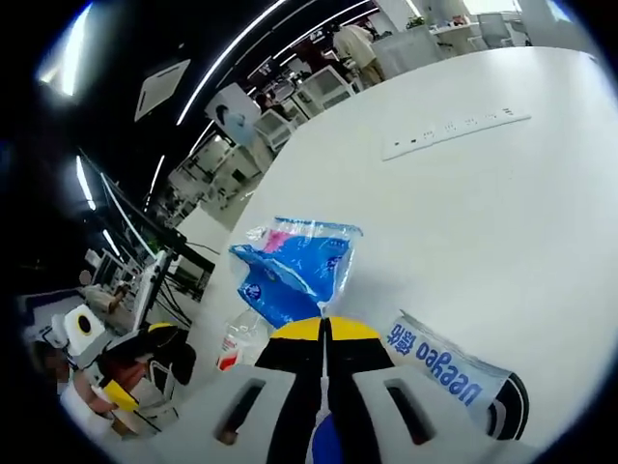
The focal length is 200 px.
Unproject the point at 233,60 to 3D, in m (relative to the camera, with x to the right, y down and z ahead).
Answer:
(-2.127, -4.020, 3.403)

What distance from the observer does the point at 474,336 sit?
0.346ft

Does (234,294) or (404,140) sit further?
(234,294)

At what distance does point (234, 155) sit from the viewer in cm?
372.2

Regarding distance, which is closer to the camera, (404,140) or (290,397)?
(290,397)

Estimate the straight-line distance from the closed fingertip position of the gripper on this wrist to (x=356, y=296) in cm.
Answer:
8.1

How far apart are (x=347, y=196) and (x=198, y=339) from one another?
42.1 centimetres

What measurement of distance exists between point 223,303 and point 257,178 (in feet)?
12.121

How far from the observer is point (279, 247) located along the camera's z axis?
17.6 centimetres

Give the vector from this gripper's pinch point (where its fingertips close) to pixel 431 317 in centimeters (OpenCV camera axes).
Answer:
(8.2, 2.3, 1.3)

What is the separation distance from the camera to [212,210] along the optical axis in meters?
4.126

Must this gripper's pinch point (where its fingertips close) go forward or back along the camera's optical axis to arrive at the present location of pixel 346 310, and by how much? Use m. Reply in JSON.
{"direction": "forward", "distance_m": 0.070}

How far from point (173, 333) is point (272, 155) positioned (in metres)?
3.386

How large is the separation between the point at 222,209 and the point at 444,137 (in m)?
4.490

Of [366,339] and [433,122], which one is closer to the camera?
[366,339]

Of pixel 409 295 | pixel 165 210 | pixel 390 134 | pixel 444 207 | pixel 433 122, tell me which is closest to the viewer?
pixel 409 295

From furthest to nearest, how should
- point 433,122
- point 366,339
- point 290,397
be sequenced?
point 433,122 → point 366,339 → point 290,397

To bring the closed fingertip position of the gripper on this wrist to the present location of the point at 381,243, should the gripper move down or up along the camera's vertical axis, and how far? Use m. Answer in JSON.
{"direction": "up", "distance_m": 0.035}

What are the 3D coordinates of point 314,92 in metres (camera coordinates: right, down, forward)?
(-0.073, -1.595, 2.076)

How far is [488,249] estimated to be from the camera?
0.138m

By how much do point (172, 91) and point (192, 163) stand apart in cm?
241.2

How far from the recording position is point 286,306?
16.1 cm

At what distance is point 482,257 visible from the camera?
0.454 feet

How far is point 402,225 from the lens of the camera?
0.221 meters

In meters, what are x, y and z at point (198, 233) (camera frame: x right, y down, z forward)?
(-1.135, 0.077, 1.655)

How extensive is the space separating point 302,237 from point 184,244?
515mm

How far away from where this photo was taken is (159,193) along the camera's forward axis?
12.982 ft
